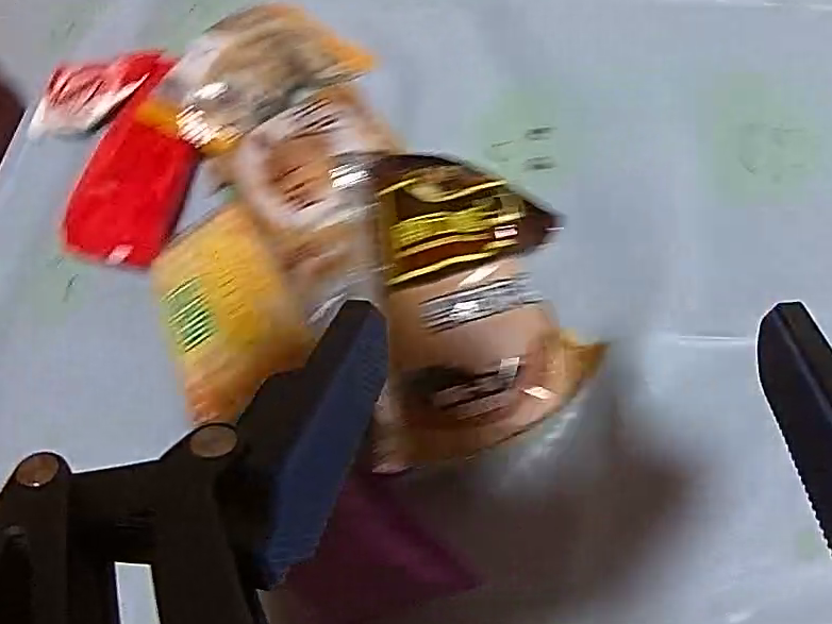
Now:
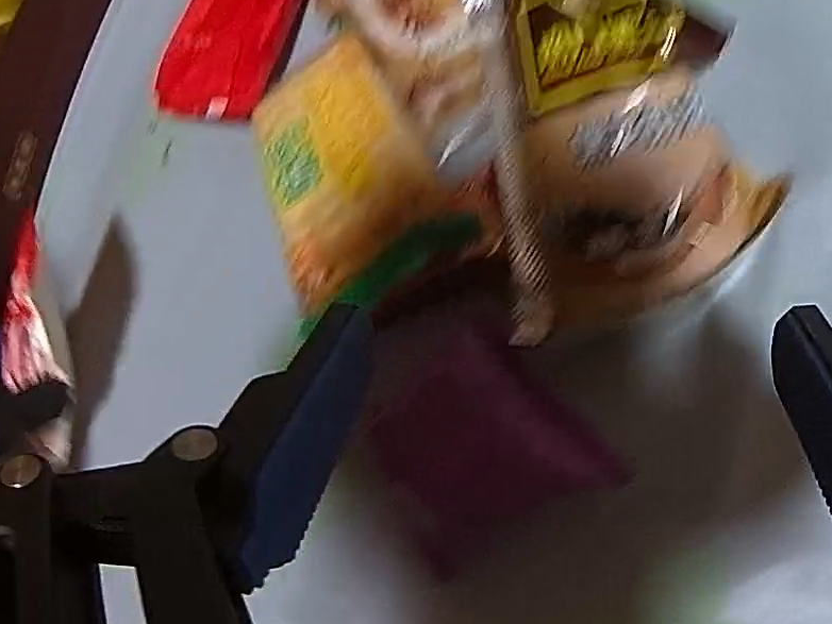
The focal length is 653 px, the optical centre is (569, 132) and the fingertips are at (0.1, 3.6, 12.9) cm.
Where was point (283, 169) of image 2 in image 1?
[180, 317]
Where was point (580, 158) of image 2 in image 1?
[429, 322]
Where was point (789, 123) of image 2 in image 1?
[610, 296]
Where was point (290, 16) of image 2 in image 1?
[183, 178]
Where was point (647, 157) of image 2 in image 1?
[485, 325]
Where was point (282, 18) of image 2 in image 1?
[176, 179]
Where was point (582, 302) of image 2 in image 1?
[432, 442]
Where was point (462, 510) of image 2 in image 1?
[341, 613]
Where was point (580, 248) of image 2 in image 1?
[429, 397]
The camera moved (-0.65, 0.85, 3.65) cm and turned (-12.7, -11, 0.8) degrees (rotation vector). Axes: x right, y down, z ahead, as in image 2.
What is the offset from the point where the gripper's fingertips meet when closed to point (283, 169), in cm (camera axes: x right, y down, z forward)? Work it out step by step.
In image 1: (180, 317)
Lens distortion: too large to triangulate
Estimated depth ≈ 18.6 cm
Right of the camera ≈ -8.8 cm
Down from the camera ≈ 1.1 cm
Offset = (right, down, depth) - fingertips = (-8.8, 1.1, 18.6) - (0.1, 3.6, 12.9) = (-8.9, -2.5, 5.7) cm
Would the fingertips close on that exact spot? no
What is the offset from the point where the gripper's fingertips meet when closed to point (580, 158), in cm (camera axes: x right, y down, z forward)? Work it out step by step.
In image 1: (429, 322)
Lens distortion: too large to triangulate
Estimated depth ≈ 16.5 cm
Right of the camera = (x - centre x) × depth / focal length = (580 - 569) × 16.5 / 653 = 0.3 cm
Down from the camera = (y - centre y) × depth / focal length = (158 - 132) × 16.5 / 653 = 0.7 cm
Offset = (right, down, depth) - fingertips = (0.3, 0.7, 16.5) - (0.1, 3.6, 12.9) = (0.2, -2.9, 3.6) cm
Would the fingertips close on that exact spot? no
